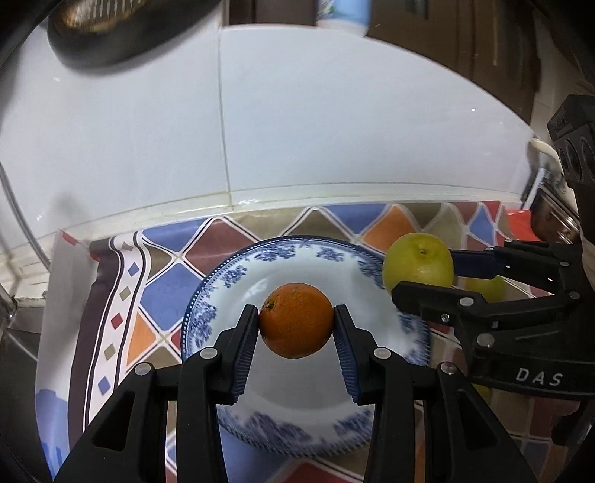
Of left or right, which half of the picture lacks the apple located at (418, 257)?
left
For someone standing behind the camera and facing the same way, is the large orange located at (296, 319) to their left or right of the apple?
left
